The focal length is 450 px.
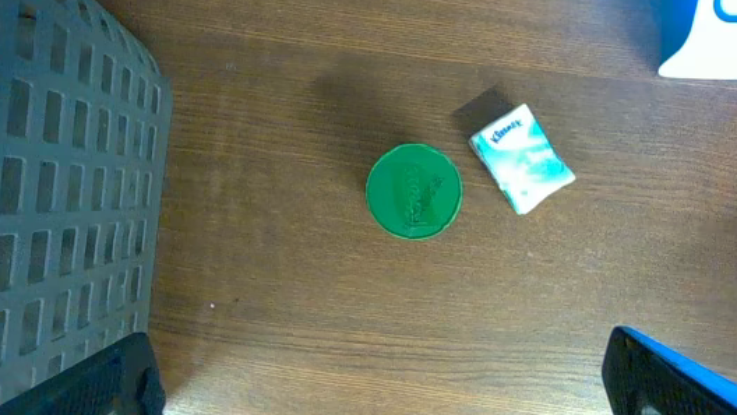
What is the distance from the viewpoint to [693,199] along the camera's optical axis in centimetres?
37.5

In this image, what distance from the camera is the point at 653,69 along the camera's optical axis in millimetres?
377

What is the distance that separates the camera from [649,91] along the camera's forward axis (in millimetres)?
378

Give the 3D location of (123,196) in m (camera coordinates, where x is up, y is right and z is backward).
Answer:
(0.008, -0.179, -0.335)

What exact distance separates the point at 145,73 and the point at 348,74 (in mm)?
160

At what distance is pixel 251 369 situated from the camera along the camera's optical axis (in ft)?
1.320

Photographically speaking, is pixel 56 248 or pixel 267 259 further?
pixel 267 259

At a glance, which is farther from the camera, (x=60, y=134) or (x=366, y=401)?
(x=366, y=401)

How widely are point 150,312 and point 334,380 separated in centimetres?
17.4

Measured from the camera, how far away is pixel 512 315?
1.268ft

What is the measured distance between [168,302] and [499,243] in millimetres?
295

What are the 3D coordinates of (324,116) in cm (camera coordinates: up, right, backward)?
(8.0, -3.8, -39.7)

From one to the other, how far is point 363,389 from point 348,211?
0.505 feet

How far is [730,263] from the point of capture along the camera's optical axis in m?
0.373

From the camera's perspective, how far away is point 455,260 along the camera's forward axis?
0.390 m

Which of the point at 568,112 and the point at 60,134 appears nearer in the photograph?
the point at 60,134

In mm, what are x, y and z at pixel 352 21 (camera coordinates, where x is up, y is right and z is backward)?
(164, -14, -395)

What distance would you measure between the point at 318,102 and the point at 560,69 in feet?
0.696

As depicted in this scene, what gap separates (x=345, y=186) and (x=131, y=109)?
174mm

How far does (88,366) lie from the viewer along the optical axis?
79 millimetres

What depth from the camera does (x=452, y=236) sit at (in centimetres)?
39.0
